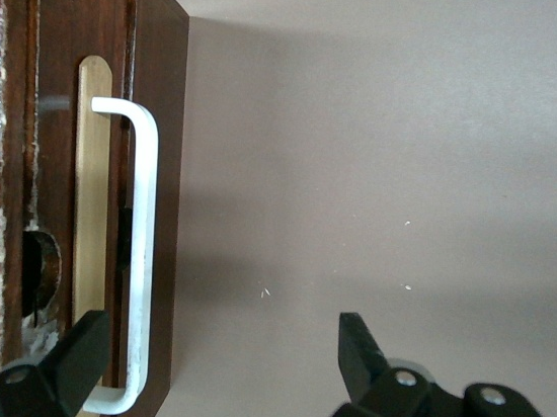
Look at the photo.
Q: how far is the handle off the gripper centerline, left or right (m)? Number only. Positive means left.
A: +0.064
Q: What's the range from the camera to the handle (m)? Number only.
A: 0.202
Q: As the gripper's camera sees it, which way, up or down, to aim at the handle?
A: down
